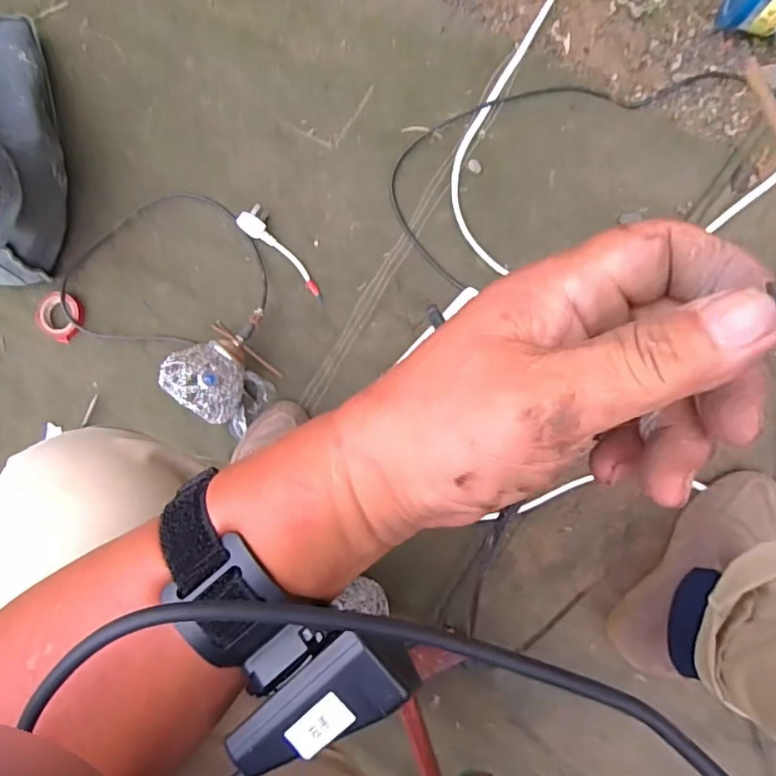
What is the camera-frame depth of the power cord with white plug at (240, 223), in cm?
75.3
